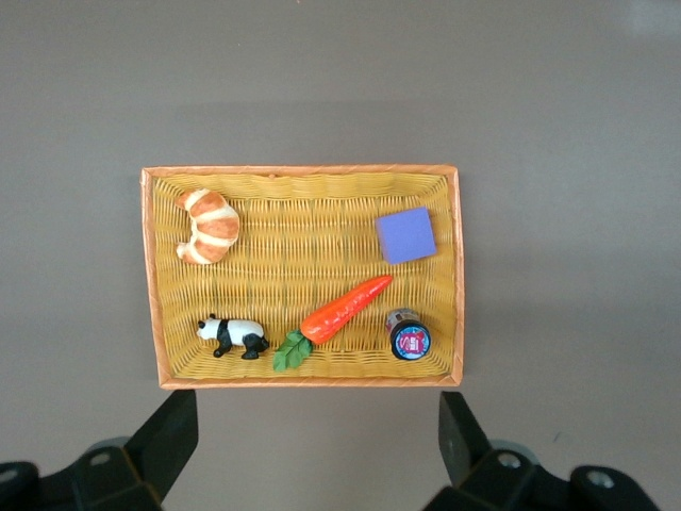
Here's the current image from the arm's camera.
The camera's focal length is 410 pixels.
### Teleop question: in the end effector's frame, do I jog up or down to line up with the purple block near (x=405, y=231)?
up

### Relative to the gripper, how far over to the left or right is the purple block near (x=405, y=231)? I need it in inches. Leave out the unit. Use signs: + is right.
3

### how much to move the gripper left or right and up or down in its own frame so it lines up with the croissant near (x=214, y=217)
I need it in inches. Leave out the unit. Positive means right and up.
-6, 3

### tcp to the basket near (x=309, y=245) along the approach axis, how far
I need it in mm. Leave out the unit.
418

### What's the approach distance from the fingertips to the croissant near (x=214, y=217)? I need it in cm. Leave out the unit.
37

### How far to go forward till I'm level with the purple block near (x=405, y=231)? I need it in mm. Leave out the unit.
357

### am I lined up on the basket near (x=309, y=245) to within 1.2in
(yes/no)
no

